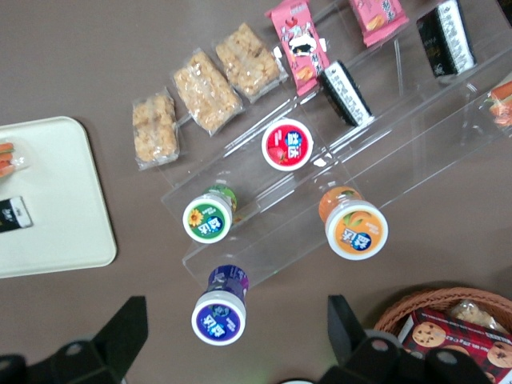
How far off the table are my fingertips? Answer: 364 mm.
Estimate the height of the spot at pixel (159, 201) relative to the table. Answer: 0 mm.
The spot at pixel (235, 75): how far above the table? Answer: 39 mm.
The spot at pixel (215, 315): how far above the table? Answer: 232 mm.
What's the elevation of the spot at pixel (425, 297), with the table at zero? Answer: 53 mm.
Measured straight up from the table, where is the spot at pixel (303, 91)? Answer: 50 mm.
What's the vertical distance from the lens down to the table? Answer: 502 mm.
